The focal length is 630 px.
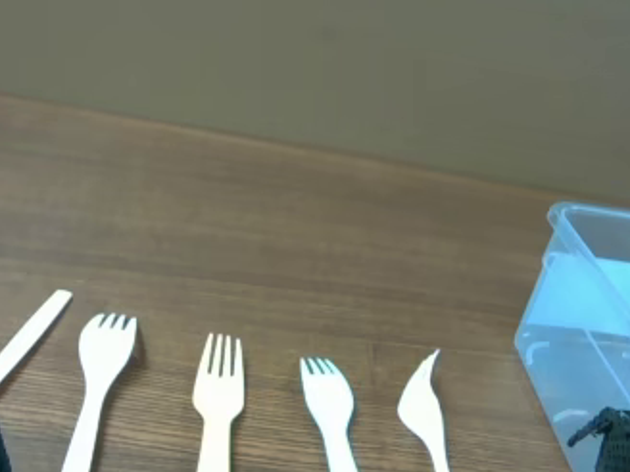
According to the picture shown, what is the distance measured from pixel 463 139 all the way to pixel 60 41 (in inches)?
15.58

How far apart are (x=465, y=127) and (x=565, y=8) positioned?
0.14 meters

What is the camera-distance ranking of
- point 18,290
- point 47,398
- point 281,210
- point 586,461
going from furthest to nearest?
point 281,210, point 18,290, point 586,461, point 47,398

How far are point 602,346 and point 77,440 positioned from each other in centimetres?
25.6

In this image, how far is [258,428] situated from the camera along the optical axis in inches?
12.40

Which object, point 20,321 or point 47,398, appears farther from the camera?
point 20,321

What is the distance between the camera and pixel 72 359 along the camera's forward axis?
12.88 inches

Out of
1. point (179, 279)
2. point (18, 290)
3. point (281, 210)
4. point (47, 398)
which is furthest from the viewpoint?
point (281, 210)

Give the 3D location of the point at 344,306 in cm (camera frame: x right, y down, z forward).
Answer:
(1.9, 4.6, 41.5)

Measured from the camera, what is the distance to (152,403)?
314 mm

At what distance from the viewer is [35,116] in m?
0.56

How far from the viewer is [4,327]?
0.34 meters

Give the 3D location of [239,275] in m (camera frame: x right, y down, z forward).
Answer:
(-0.051, 0.026, 0.420)

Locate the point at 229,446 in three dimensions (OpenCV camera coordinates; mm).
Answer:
(-41, 101, 302)

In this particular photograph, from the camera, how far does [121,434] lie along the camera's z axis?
0.29m

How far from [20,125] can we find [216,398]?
1.143 ft

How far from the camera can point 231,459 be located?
0.30m

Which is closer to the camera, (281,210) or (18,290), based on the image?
(18,290)

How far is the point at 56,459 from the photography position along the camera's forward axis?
0.28 meters

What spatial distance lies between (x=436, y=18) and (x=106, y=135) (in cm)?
31.5

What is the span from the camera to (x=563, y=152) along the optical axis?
632 mm

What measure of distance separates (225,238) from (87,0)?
0.27 meters

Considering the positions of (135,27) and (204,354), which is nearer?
(204,354)
